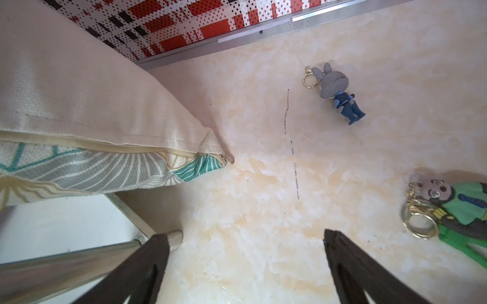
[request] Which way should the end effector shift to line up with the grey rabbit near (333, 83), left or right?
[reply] right
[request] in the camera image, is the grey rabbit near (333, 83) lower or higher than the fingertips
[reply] higher
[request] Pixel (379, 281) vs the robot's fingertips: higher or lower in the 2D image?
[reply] lower
